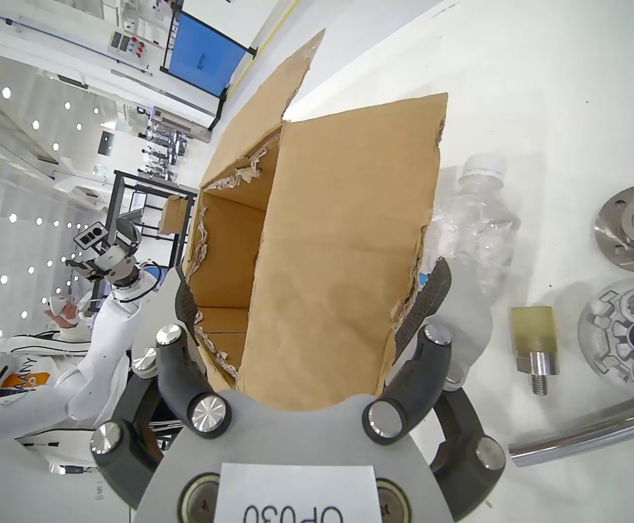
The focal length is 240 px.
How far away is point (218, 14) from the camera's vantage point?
2600 millimetres

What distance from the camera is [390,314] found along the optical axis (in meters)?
0.129

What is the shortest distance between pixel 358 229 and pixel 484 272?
0.139 metres

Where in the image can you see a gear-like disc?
(611, 330)

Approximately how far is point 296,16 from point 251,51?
96.1 cm

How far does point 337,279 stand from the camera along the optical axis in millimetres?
151

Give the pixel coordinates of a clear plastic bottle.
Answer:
[475,218]

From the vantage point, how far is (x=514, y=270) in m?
0.179

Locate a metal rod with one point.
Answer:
(569, 440)

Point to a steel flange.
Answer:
(616, 234)

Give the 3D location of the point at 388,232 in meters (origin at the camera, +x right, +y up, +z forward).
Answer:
(0.049, 0.012, 0.135)

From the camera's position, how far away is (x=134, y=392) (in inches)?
2.90

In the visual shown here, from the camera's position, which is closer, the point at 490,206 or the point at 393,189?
the point at 393,189

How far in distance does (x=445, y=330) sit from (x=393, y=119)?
5.11 inches

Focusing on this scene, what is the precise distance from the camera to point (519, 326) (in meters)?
0.155

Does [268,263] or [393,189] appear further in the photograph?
[268,263]

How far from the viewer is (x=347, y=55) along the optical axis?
146.5 centimetres

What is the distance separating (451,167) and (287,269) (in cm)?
20.2

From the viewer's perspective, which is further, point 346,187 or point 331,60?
point 331,60

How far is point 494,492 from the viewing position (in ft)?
0.522

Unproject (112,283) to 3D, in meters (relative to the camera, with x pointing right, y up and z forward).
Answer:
(-0.404, -0.063, 0.506)
